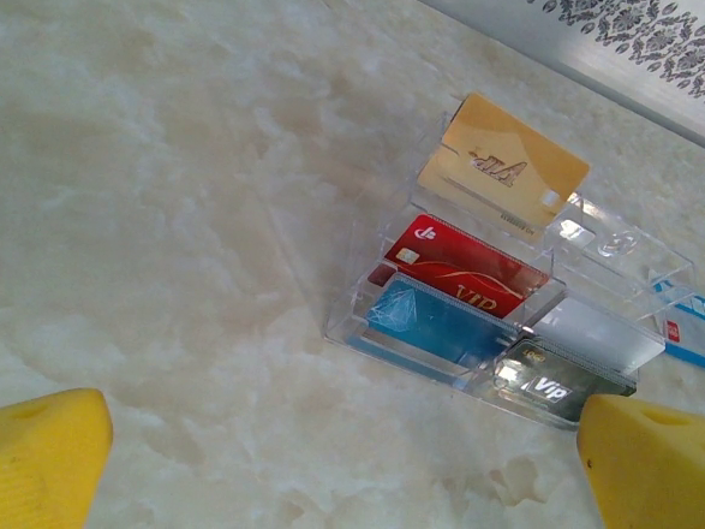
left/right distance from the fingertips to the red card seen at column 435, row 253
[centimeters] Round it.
Right: 5 centimeters.

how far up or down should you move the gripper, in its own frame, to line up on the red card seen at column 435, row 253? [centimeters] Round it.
Down: 4 centimeters.

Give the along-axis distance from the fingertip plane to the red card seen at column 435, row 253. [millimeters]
157 millimeters.

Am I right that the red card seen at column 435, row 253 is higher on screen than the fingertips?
Yes.

